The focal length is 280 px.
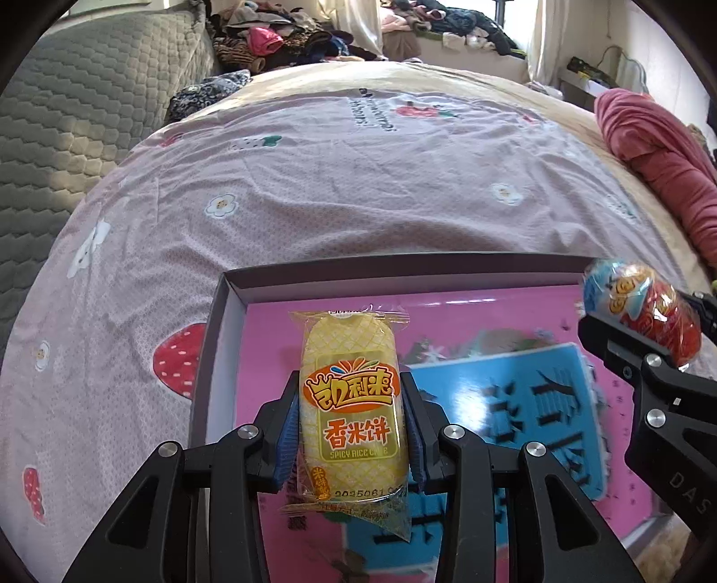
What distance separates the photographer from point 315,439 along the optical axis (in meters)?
0.092

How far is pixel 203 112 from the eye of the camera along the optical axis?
1.796ft

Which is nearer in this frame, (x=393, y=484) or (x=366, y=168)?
(x=393, y=484)

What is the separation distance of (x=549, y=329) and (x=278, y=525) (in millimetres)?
205

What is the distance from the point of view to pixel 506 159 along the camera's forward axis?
264 mm

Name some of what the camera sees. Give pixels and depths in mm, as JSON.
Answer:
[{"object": "rice cake packet", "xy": [353, 403], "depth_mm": 97}, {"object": "box", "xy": [358, 273], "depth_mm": 165}]

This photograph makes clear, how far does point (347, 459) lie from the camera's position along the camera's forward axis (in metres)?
0.087

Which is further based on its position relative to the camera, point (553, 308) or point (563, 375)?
point (553, 308)

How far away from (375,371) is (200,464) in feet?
0.232

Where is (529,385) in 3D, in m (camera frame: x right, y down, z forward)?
(0.107, 0.047, 0.139)

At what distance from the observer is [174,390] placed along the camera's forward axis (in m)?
0.146

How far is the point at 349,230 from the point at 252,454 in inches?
6.46

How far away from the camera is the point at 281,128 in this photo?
0.325 m

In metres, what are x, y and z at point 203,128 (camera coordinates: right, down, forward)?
(-0.280, -0.333, 0.379)

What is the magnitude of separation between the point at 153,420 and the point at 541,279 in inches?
11.29

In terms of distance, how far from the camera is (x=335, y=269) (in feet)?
0.532

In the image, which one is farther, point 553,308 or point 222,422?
point 553,308

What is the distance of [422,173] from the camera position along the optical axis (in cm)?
24.1
